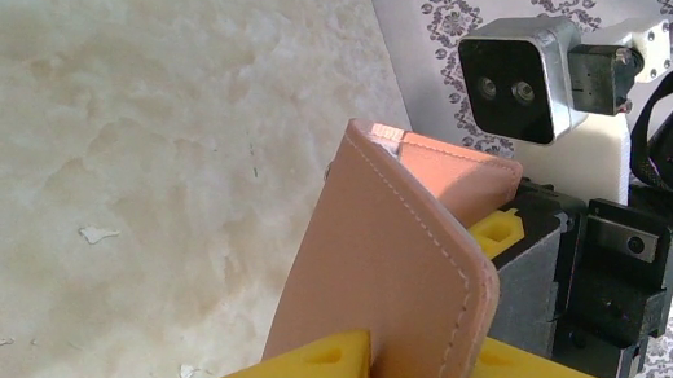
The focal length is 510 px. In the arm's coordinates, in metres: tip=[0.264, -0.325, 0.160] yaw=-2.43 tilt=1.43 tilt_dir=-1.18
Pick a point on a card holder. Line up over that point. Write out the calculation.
Card holder: at (395, 244)
Spot straight below the gripper: left of the picture
Gap right in the picture ~ -0.016 m, ignoring height (the point only appears right of the landing spot because of the viewpoint)
Gap up in the picture ~ 0.014 m
Picture right, in the arm's axes = (cos(yaw), sin(yaw)) = (cos(-2.43), sin(-2.43)) = (-0.757, -0.653)
Picture up, in the arm's axes = (-sin(yaw), cos(yaw)) = (0.653, -0.757)
Move = gap right * picture right + gap up * picture up = -0.016 * (-0.757, -0.653) + 0.014 * (0.653, -0.757) = (0.021, 0.000) m
New position = tip + move = (0.264, -0.325) + (0.021, 0.000) = (0.285, -0.325) m
Length of the move = sqrt(0.021**2 + 0.000**2) = 0.021 m
Lined up already (within 0.02 m)? 0.021 >= 0.02, so no
